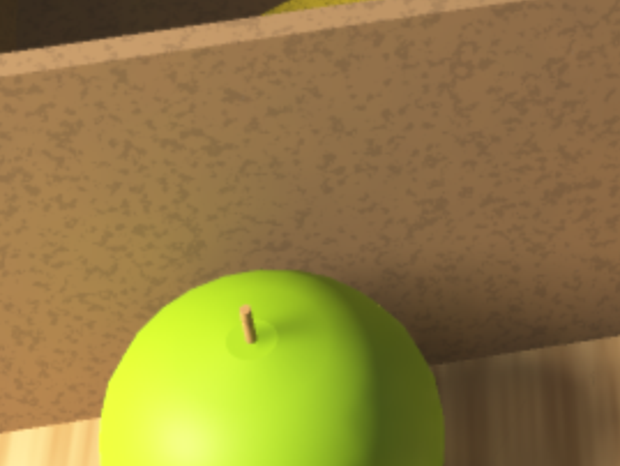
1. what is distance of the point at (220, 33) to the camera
around 40.4 centimeters
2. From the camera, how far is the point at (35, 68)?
around 40.3 centimeters
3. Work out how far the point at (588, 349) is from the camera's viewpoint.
around 48.6 centimeters
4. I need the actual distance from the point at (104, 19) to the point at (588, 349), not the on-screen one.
around 20.0 centimeters
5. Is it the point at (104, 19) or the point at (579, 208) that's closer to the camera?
the point at (579, 208)
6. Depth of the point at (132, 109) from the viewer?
around 41.3 centimeters
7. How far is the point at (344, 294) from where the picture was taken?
around 42.3 centimeters
